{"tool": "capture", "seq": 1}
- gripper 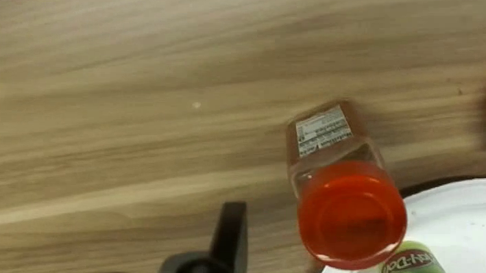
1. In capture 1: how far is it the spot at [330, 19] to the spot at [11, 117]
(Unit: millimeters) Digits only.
192
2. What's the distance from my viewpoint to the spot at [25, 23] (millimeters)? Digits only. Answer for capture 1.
288
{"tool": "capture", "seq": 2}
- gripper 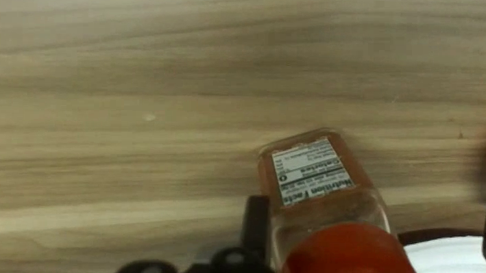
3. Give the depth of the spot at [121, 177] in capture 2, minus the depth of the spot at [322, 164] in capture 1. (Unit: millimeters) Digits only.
38
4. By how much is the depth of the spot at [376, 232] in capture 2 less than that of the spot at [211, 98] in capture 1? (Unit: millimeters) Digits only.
143
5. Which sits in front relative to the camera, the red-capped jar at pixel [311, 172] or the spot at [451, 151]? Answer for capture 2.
red-capped jar at pixel [311, 172]
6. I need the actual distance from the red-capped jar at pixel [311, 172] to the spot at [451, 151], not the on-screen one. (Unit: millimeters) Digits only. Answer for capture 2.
95
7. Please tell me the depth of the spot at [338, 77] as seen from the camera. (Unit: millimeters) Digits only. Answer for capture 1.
284
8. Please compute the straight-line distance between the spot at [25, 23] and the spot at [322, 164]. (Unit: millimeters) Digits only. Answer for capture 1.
185
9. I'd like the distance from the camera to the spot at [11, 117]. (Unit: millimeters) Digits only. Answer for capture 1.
306
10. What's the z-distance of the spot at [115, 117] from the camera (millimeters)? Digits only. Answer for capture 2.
238
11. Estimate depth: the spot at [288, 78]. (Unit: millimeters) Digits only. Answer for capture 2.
233
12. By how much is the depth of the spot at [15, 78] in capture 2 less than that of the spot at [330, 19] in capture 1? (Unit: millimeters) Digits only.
43
